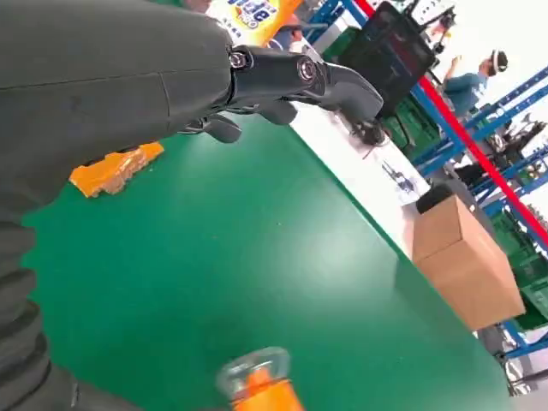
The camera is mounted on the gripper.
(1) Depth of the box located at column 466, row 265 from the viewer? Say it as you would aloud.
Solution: seventy centimetres
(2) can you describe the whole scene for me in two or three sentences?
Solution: a dark robot arm and hand reach over a green tabletop with a few orange packages and a clear-topped orange item on it. a cardboard box sits by the far edge, and behind it are blue racks with green crates and a red bar. a couple of people are in the background, and the view is tilted.
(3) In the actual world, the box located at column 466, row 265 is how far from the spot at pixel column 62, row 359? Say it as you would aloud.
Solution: sixty-nine centimetres
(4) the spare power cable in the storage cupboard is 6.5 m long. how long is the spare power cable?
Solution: the spare power cable is 6.5 m long.
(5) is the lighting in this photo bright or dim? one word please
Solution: bright
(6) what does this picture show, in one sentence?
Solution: it shows a black robotic hand over a green table with some orange-packaged items, in a workspace with shelving and people behind it.
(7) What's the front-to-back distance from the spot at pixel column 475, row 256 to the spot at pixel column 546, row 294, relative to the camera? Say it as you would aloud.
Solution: one hundred fifty-five centimetres
